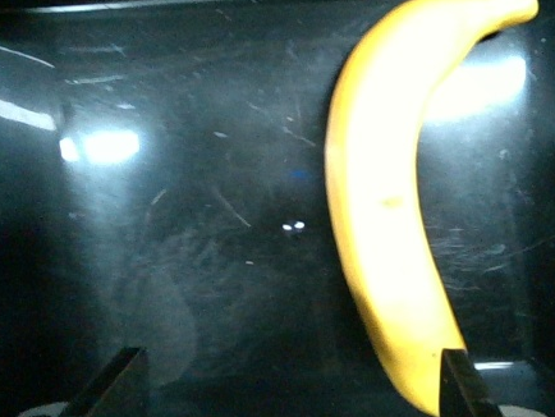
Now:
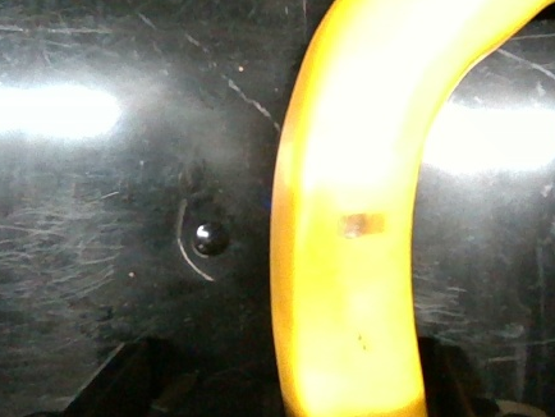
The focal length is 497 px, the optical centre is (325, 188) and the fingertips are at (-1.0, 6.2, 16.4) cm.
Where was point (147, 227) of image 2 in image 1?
[253, 230]
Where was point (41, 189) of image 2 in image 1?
[182, 221]
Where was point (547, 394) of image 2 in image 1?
[528, 285]
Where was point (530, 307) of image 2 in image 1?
[506, 231]
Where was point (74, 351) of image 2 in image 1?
[224, 316]
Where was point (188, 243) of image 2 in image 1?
[280, 236]
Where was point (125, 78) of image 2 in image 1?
[217, 139]
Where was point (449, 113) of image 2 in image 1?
[431, 115]
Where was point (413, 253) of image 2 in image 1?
[423, 213]
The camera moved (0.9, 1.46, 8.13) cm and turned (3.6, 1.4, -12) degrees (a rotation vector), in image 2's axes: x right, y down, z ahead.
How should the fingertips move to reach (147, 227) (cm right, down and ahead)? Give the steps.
In image 1: (253, 230)
Lens distortion: small
Corrected for the turn = (253, 230) rotated by (-3.6, -1.4, 12) degrees = (230, 244)
Shift in x = 230 - 147 = 83 px
Pixels from centre = 230 - 325 = -95 px
Depth = (focal length · move right - pixels from centre · move ahead) / shift = (497 · 0.9 - (-95) · 8.13) / 83 = (447.3 - (-772.35)) / 83 = 1219.65 / 83 = 14.7 cm
Right of the camera = (x - centre x) · depth / focal length = (147 - 325) · 14.7 / 497 = -5.3 cm
Down from the camera = (y - centre y) · depth / focal length = (227 - 188) · 14.7 / 497 = 1.2 cm
From the fingertips = (right, down, depth) - fingertips = (-5.3, 1.2, 14.7) - (-1.0, 6.2, 16.4) = (-4.3, -5.0, -1.7) cm
Is that point where the fingertips would close? no
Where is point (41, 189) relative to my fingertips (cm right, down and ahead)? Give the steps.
In image 1: (182, 221)
Lens distortion: small
Corrected for the turn = (182, 221) rotated by (-3.6, -1.4, 12) degrees = (161, 220)
Shift in x = 161 - 41 = 120 px
Pixels from centre = 161 - 325 = -164 px
Depth = (focal length · move right - pixels from centre · move ahead) / shift = (497 · 0.9 - (-164) · 8.13) / 120 = (447.3 - (-1333.32)) / 120 = 1780.62 / 120 = 14.8 cm
Right of the camera = (x - centre x) · depth / focal length = (41 - 325) · 14.8 / 497 = -8.5 cm
Down from the camera = (y - centre y) · depth / focal length = (189 - 188) · 14.8 / 497 = 0.0 cm
From the fingertips = (right, down, depth) - fingertips = (-8.5, 0.0, 14.8) - (-1.0, 6.2, 16.4) = (-7.5, -6.2, -1.6) cm
Is that point where the fingertips would close? no
